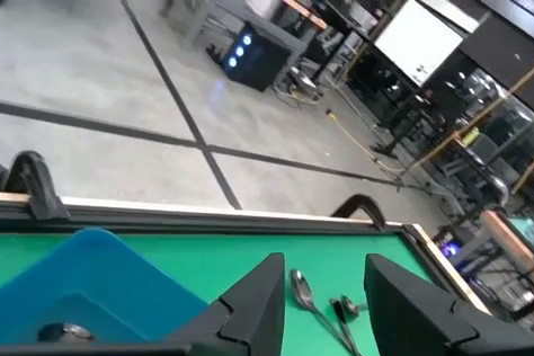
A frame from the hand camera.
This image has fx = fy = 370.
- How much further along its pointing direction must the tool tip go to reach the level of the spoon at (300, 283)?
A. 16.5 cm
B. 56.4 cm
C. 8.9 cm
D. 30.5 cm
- D
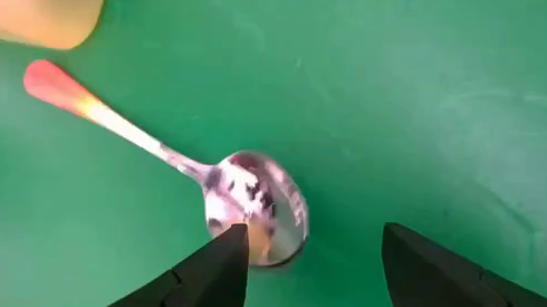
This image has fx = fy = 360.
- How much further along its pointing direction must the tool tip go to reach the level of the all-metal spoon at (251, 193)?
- 1.5 cm
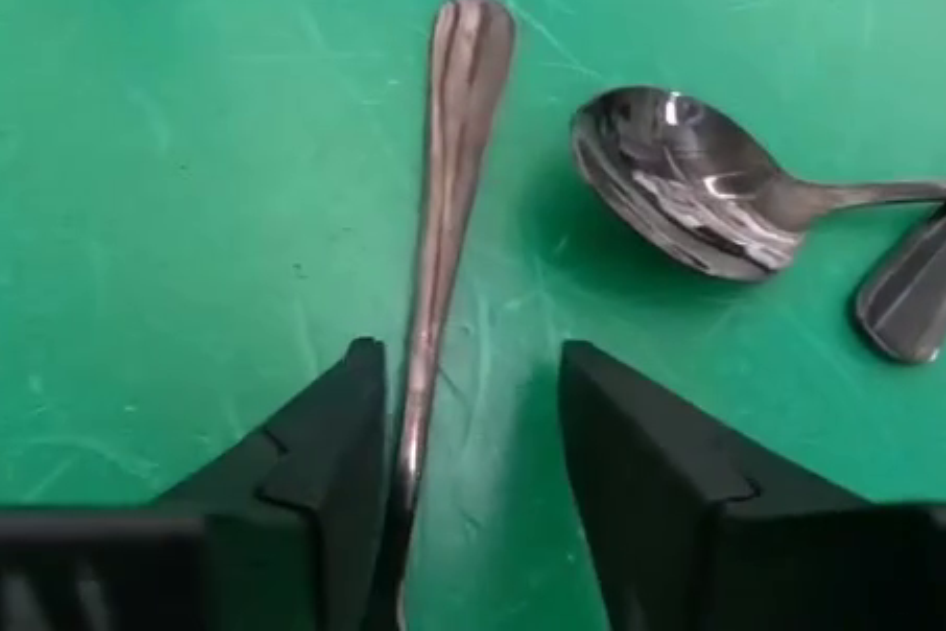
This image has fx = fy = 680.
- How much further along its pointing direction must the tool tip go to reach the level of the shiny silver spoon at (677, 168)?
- 1.4 cm
